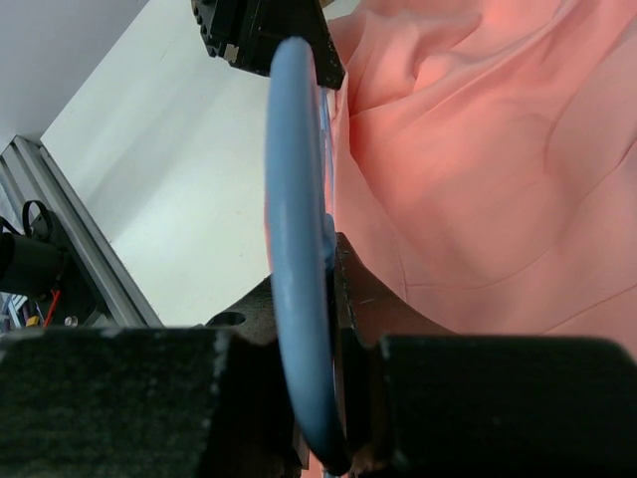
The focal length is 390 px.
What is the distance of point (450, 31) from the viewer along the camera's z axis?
31.8 centimetres

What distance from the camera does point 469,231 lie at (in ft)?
0.86

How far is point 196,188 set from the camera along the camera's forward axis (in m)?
0.43

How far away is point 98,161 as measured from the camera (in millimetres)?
537

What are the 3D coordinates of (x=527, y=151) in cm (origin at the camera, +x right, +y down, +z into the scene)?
(14.2, -6.2, 26.8)

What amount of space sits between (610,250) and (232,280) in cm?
29.2

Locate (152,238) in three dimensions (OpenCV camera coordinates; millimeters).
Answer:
(-189, -4, 432)

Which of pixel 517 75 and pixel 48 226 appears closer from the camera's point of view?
pixel 517 75

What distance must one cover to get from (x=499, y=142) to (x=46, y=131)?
0.69 metres

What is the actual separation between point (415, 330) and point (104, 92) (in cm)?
69.1

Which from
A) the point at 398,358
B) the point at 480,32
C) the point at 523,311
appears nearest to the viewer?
the point at 398,358

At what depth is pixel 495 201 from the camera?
0.26m

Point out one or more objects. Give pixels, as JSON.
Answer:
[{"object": "hanger", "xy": [295, 218]}]

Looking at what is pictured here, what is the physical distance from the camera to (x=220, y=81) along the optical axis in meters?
0.49

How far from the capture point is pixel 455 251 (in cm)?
26.7

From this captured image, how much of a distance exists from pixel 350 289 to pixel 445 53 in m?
0.28

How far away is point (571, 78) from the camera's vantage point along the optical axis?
27.5 cm

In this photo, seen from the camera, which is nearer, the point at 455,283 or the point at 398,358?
the point at 398,358
